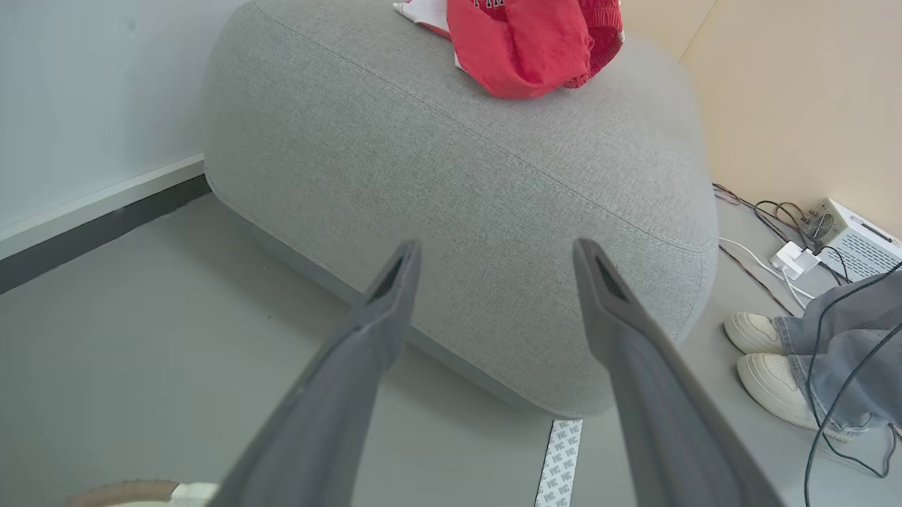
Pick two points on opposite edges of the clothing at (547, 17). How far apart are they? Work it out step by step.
True span: about 19.1 cm
Edge pixels: (428, 26), (619, 12)
Span in pixels = sqrt((619 - 428)^2 + (26 - 12)^2) = 192 px
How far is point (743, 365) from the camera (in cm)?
67.2
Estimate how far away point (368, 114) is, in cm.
33.6
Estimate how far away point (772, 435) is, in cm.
60.8
